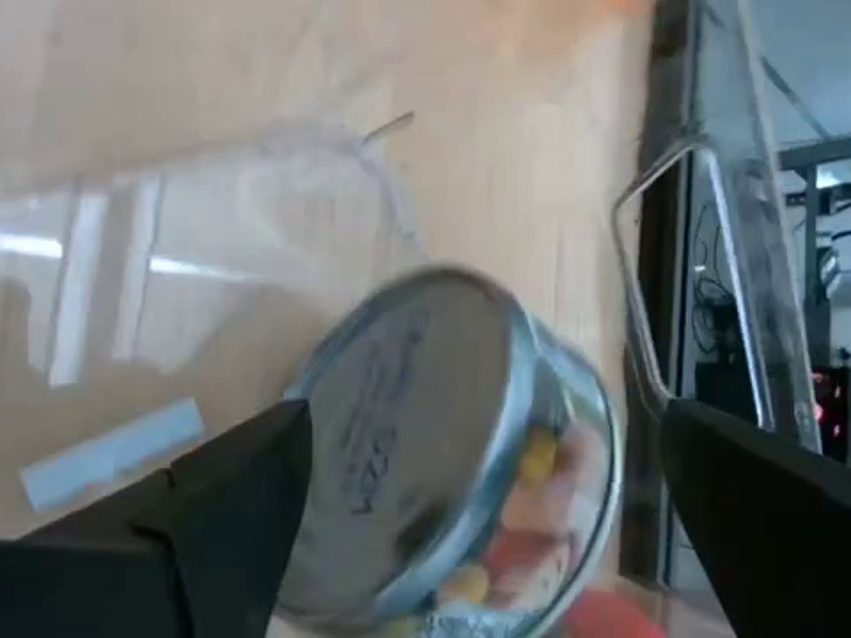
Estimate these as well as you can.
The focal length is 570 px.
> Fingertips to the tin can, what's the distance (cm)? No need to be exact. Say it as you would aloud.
two centimetres
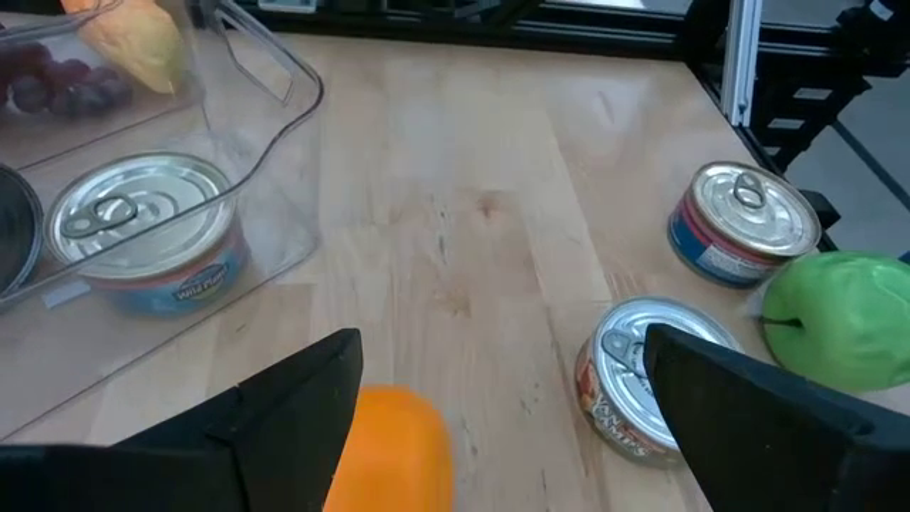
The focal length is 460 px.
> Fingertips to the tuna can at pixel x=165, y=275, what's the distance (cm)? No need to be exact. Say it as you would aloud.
eighteen centimetres
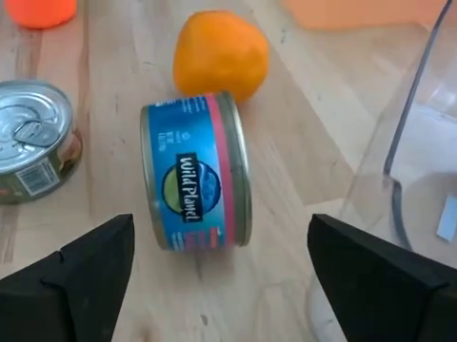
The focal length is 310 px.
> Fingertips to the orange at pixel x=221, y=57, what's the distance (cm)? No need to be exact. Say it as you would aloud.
fourteen centimetres
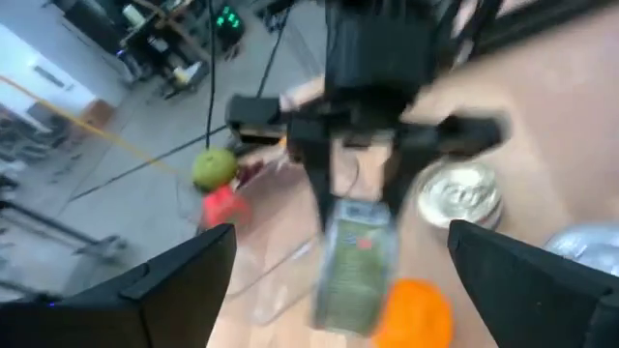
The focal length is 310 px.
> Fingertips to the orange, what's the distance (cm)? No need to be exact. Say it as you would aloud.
eighteen centimetres
